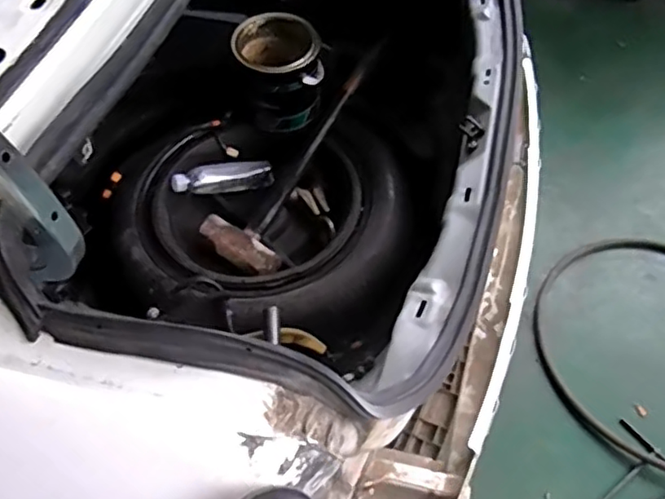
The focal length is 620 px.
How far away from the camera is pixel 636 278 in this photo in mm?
1663

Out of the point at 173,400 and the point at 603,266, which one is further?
the point at 603,266

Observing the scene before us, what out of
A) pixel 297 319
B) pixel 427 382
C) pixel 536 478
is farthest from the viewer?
pixel 536 478

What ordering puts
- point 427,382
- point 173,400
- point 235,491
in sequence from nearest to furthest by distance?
1. point 235,491
2. point 173,400
3. point 427,382

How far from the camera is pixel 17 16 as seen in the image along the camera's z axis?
53.6 centimetres

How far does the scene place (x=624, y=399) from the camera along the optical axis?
141.6 centimetres

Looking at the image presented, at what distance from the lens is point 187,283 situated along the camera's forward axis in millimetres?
1003

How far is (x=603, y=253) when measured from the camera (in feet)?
5.640

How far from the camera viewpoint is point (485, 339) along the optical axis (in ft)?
3.277

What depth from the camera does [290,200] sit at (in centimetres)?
122.0

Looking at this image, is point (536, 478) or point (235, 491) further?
point (536, 478)

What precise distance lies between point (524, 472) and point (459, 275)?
2.326ft

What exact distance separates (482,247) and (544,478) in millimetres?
738

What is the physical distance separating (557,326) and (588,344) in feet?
0.279

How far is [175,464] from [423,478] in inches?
22.42

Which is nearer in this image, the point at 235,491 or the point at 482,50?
the point at 235,491

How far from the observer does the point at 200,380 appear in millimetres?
434

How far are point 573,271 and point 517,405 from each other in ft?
1.531

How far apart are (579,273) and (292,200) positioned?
0.880 m

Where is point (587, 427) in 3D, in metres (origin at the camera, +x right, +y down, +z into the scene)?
(0.576, 0.403, 1.391)

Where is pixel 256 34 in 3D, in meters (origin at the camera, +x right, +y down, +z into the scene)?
(-0.148, -0.416, 1.226)

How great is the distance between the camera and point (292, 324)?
40.13 inches

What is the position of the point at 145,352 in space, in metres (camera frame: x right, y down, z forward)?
(-0.128, 0.071, 0.428)
